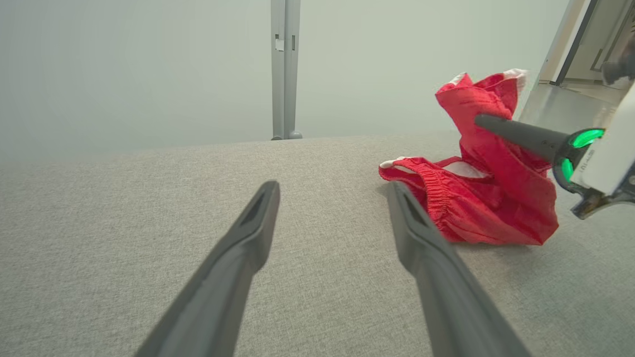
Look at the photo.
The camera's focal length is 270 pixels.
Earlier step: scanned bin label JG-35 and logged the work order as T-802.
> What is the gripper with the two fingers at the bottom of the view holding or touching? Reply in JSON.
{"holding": null, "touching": null}
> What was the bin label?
JG-35
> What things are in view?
In view are a red and white garment, a grey fabric-like surface, a pale partition with a metal frame, two dark gripper fingers, and part of another robot arm with a green light.
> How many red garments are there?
There is one red garment.
> Which lies at a shorter distance from the camera: the garment located at (x=486, y=200) or the surface at (x=499, y=22)?
The garment located at (x=486, y=200)
> The surface at (x=322, y=177) is how far from the camera? Answer in inches.
13.8 inches
> How far is the surface at (x=592, y=269) from where the picture was taken? Answer in inches.
10.4 inches
> What distance is the surface at (x=135, y=34) from the camera at? Answer in inches.
22.3 inches
